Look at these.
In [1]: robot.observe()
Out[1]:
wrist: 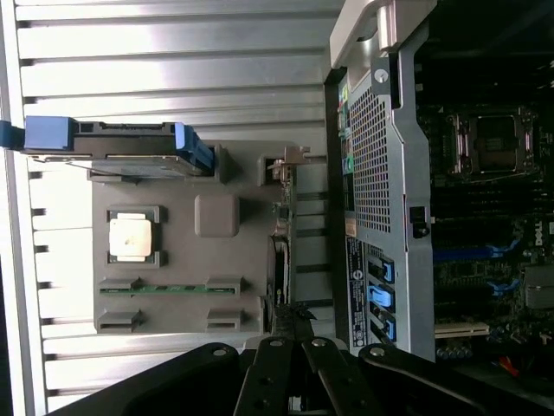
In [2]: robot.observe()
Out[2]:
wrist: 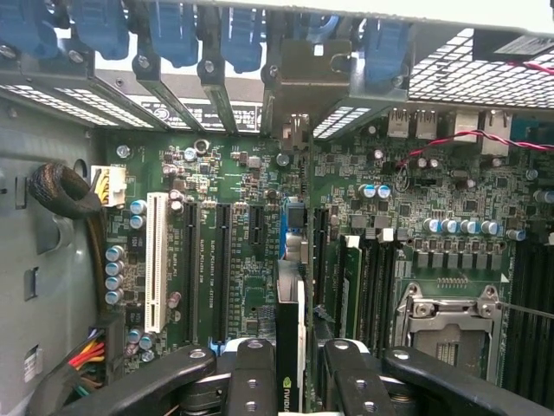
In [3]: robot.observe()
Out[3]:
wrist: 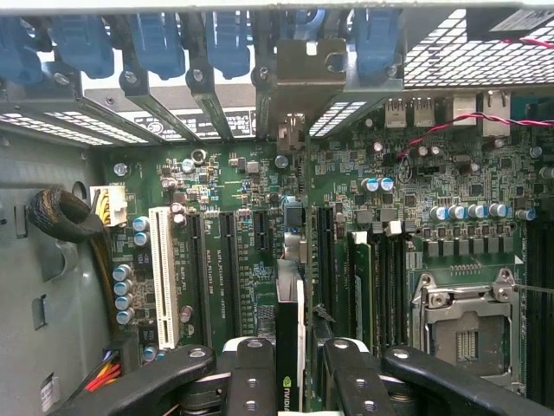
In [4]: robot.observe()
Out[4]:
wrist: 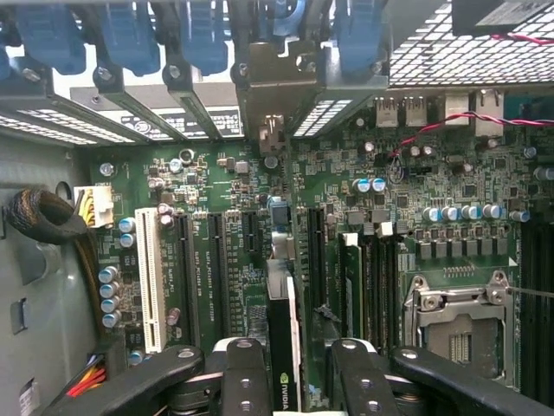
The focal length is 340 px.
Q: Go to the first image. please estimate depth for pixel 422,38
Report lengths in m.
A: 0.223 m
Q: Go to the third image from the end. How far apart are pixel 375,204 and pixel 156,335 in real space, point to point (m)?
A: 0.167 m
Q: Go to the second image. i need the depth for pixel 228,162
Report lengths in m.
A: 0.218 m
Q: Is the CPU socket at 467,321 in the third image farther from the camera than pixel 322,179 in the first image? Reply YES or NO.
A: NO
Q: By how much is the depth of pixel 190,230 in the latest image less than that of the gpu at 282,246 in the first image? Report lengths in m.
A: 0.091 m
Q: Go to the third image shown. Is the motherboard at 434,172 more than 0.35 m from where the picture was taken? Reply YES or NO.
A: NO
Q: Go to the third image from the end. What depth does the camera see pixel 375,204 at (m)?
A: 0.225 m
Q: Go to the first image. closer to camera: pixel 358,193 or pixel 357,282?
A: Pixel 358,193
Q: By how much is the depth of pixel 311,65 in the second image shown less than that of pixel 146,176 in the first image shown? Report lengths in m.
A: 0.234 m
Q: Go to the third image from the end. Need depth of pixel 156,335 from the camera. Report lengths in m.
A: 0.220 m
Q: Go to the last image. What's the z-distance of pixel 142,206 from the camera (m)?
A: 0.209 m
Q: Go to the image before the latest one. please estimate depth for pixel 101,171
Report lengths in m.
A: 0.209 m
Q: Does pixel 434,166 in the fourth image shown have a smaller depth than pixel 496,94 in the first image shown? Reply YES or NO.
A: YES
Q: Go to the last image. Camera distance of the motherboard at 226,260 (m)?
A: 0.213 m
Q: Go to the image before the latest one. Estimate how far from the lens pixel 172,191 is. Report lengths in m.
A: 0.213 m
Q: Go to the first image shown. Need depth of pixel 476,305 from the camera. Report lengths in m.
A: 0.368 m
